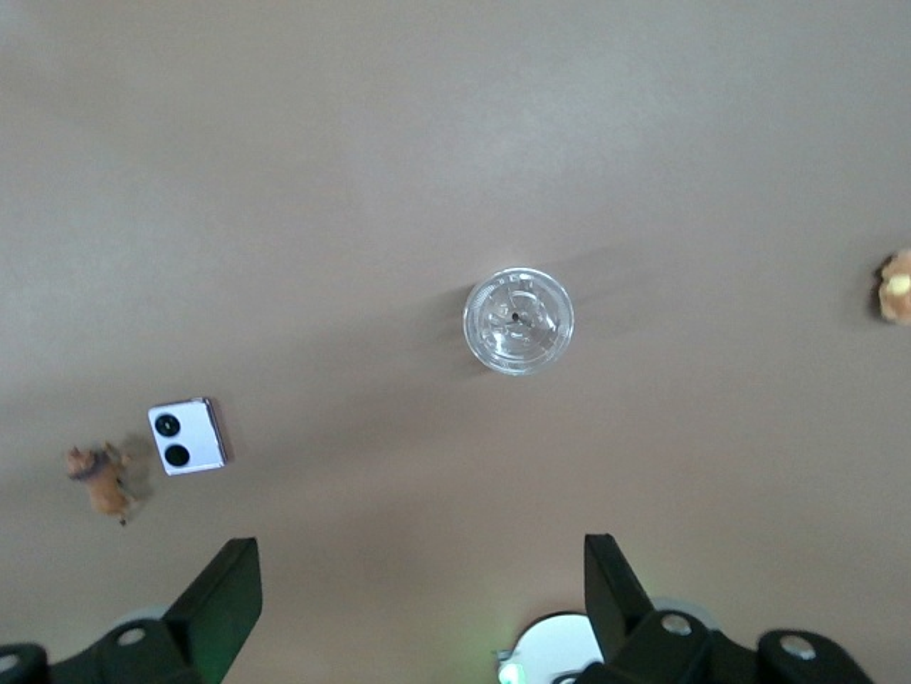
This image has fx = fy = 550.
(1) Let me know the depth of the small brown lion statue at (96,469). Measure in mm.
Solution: 654 mm
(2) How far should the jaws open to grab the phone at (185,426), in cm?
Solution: 8.0 cm
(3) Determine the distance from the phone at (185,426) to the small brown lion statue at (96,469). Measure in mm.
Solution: 119 mm
